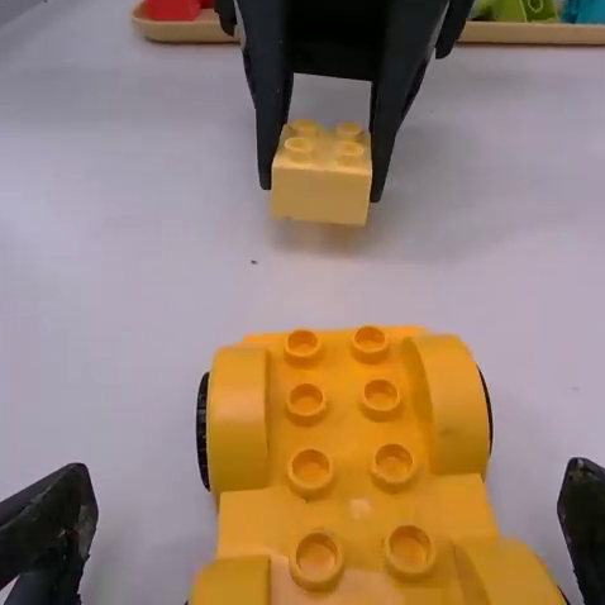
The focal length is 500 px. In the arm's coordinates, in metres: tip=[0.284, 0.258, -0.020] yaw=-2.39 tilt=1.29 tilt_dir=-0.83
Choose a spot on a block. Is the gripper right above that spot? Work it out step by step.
Block: at (322, 167)
Going straight down, the gripper lands at: (329, 492)
Gap right in the picture ≈ -0.002 m
Gap up in the picture ≈ 0.100 m
Picture right, in the arm's axes = (cos(yaw), sin(yaw)) = (cos(-2.39), sin(-2.39)) = (-0.731, -0.683)
Picture up, in the arm's axes = (-sin(yaw), cos(yaw)) = (0.683, -0.731)
Move = gap right × picture right + gap up × picture up = -0.002 × (-0.731, -0.683) + 0.100 × (0.683, -0.731) = (0.070, -0.072) m
Target = tip + move = (0.284, 0.258) + (0.070, -0.072) = (0.354, 0.186) m
Distance to move = √(0.070² + (-0.072)²) = 0.100 m
Lined up (within 0.02 m)? 0.100 ≥ 0.02, so no
